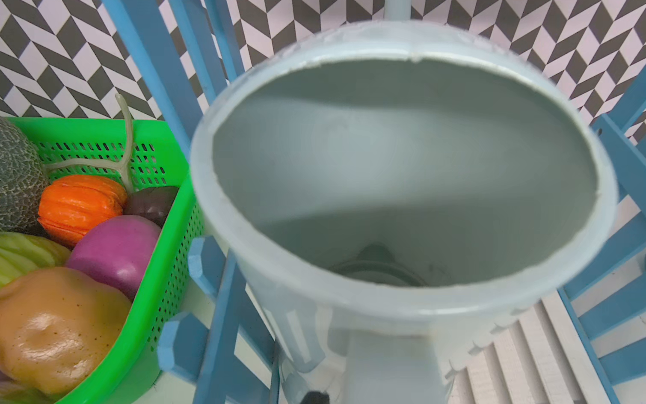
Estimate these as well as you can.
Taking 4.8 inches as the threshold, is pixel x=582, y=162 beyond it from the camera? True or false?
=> False.
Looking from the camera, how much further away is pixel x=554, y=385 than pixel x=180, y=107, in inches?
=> 3.7 inches.
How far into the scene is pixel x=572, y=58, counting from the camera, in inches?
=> 12.2 inches.
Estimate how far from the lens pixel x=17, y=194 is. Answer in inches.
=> 9.8 inches.
